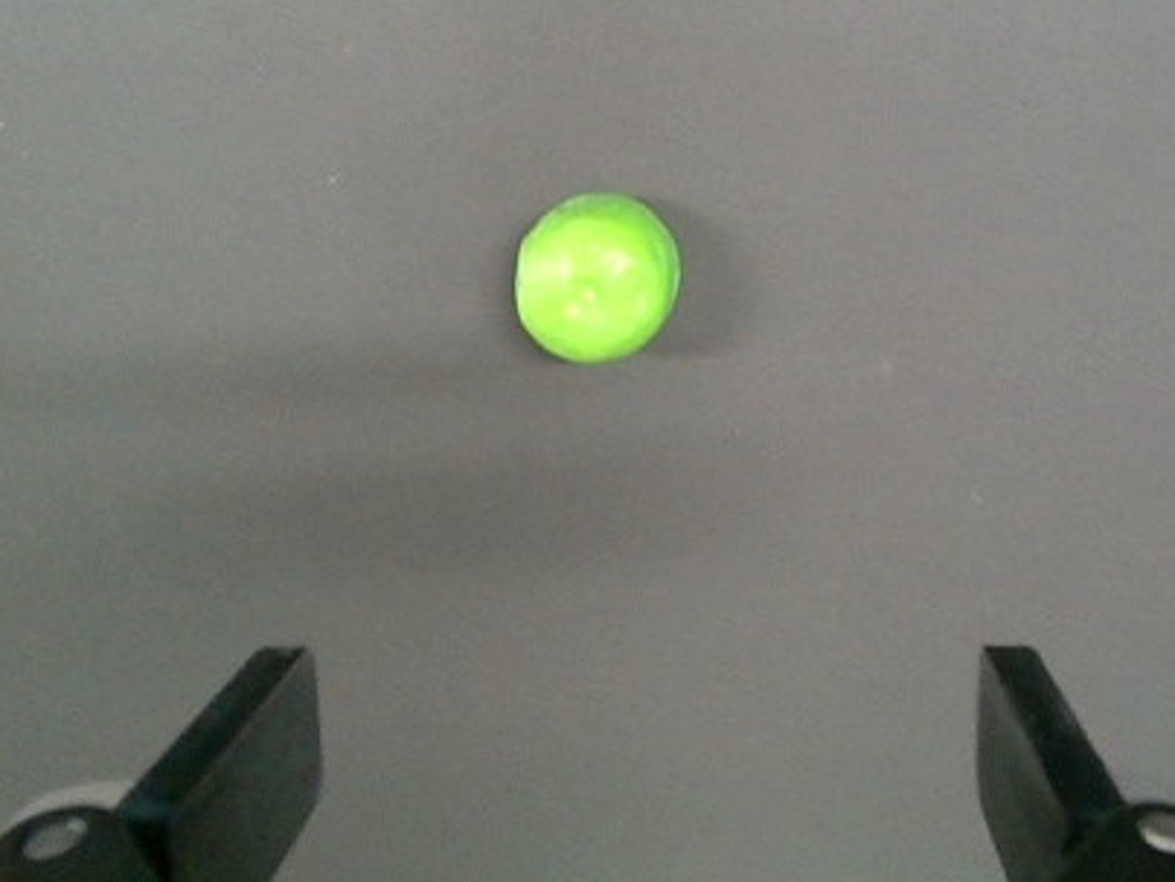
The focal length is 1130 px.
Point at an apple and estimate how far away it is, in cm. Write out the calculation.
Pixel: (597, 277)
Edges: (513, 279), (682, 279)
Size in pixels = 682 − 513 = 169 px
Actual size ≈ 7.6 cm
Depth = focal length × actual size / size in pixels = 1130 × 7.6 / 169 = 50.8 cm
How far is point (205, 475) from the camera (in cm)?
58.4
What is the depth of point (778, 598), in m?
0.60
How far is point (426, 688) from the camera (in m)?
0.61
